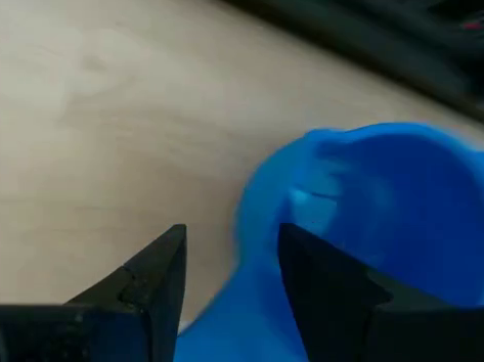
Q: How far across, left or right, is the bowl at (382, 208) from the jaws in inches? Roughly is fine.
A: Right by 2 inches
